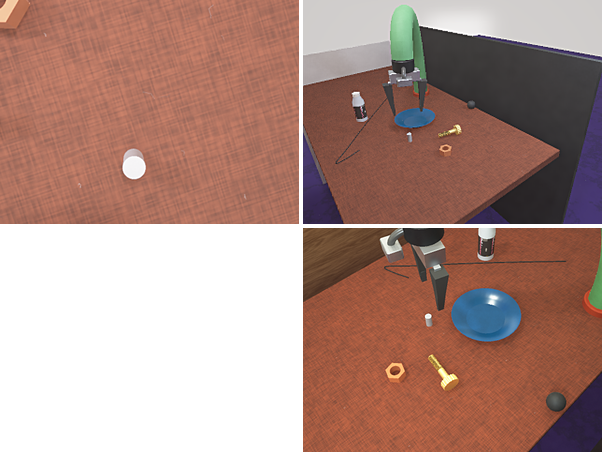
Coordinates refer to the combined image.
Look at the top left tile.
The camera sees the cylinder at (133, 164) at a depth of 8 inches.
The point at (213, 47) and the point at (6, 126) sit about 7 inches from each other.
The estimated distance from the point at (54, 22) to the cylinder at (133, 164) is 5 inches.
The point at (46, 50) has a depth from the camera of 9 inches.
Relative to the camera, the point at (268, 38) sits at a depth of 10 inches.
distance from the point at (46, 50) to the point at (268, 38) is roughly 7 inches
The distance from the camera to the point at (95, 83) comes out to 9 inches.
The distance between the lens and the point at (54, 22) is 9 inches.
